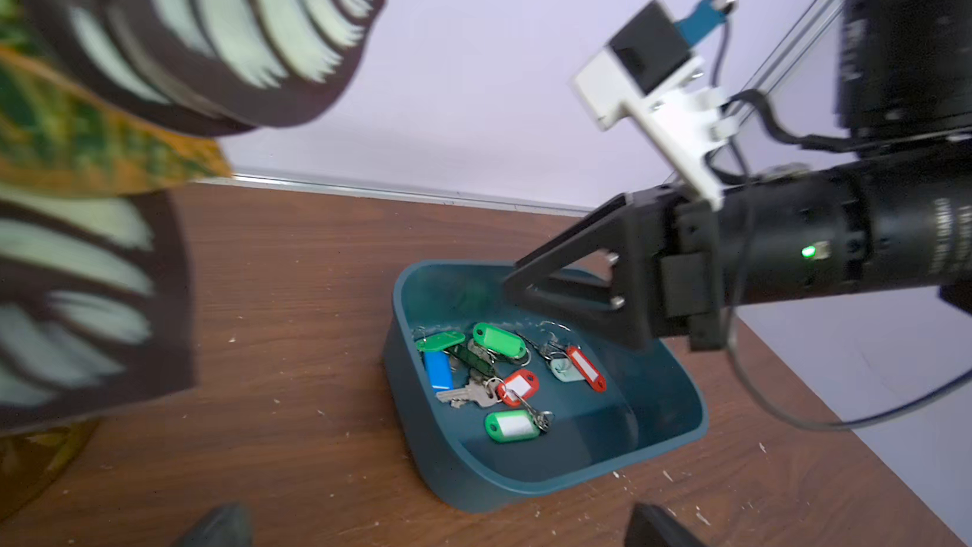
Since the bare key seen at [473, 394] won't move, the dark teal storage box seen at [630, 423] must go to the left in the image to meet it.
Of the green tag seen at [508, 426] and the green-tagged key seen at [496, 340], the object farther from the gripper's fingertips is the green-tagged key.
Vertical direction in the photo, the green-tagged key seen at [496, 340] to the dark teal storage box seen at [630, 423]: down.
